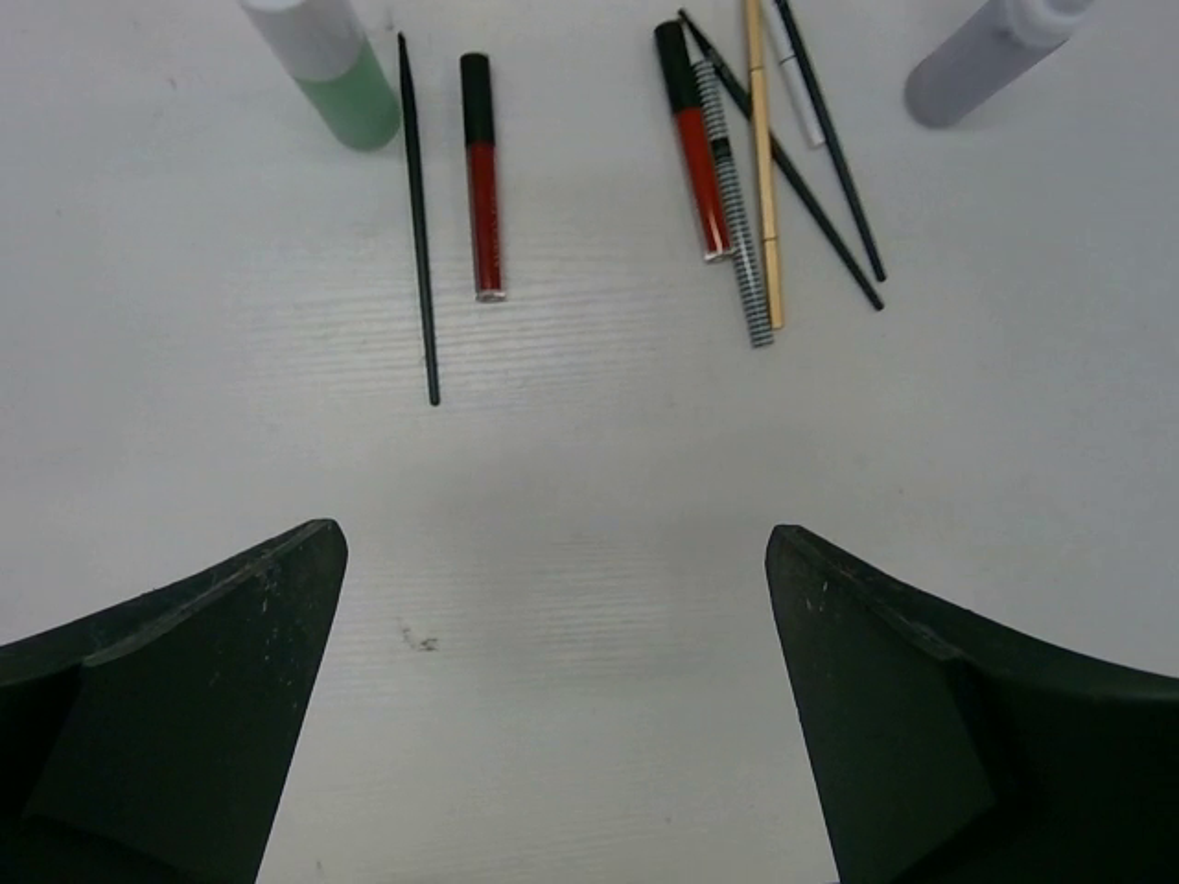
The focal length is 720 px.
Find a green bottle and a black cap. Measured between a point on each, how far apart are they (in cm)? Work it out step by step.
Green bottle: at (317, 37), depth ≈ 22.0 cm
Black cap: at (476, 65), depth ≈ 30.2 cm
Offset across the image ≈ 5.1 cm
Depth offset = 30.2 - 22.0 = 8.2 cm
Total distance = √(offset across the image² + depth offset²) = √(5.1² + 8.2²) = 9.7 cm
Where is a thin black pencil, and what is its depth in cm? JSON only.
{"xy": [739, 93], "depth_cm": 31.9}
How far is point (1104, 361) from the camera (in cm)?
34.3
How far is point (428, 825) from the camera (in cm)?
33.4
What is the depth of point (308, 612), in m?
0.132
